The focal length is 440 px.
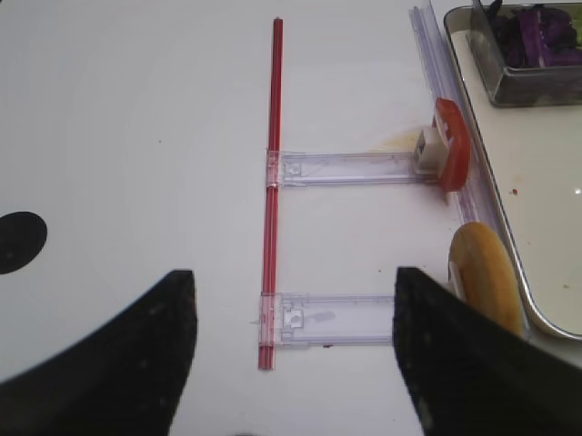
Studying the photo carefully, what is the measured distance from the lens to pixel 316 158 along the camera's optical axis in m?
0.417

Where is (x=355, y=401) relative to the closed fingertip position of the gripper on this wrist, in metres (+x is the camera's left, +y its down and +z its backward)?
(-0.041, 0.109, -0.180)

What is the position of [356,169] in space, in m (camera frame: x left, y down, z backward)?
(-0.060, -0.025, -0.407)

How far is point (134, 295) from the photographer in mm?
351

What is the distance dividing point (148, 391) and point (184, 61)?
46.7 centimetres

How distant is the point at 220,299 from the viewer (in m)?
0.345

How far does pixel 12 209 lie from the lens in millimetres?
403

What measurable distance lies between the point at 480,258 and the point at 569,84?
25.9 centimetres

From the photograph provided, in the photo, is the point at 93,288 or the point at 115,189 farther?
the point at 115,189

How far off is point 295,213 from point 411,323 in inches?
11.08

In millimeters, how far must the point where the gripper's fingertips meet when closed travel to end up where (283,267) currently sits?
238

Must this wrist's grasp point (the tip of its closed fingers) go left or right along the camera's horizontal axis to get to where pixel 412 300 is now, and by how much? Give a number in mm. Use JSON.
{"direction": "right", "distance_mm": 27}

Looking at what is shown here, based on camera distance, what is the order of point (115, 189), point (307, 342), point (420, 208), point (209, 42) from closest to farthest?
1. point (307, 342)
2. point (420, 208)
3. point (115, 189)
4. point (209, 42)

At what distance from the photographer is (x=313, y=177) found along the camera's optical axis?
0.404 m

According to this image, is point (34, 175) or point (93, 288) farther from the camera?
point (34, 175)

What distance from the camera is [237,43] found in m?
0.516

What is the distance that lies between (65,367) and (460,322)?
0.070 m

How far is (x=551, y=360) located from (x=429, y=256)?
0.292 meters

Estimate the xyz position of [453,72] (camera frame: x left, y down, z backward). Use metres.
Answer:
(-0.168, -0.130, -0.466)

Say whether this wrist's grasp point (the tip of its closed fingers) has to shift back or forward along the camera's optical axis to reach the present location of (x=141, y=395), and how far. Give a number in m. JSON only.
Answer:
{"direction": "back", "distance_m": 0.039}

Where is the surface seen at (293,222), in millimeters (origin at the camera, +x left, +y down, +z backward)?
(-1, 22, -379)

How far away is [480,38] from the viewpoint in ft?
1.527

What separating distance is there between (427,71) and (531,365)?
0.446 meters

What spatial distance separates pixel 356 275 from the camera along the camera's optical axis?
350mm

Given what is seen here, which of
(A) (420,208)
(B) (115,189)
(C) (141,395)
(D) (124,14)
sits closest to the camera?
(C) (141,395)

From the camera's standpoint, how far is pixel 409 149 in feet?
1.371

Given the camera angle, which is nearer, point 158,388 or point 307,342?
point 158,388
